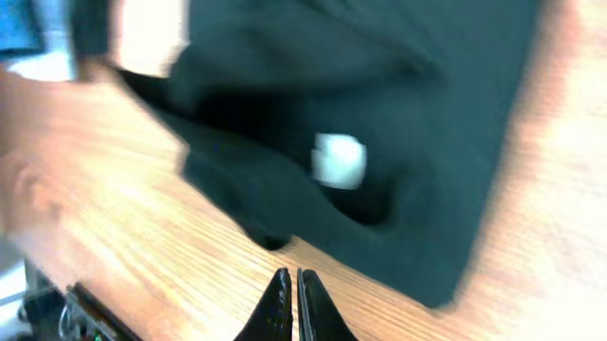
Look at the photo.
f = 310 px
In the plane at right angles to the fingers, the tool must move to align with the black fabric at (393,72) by 0.057 m right and 0.047 m up.
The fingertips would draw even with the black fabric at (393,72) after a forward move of 0.128 m.
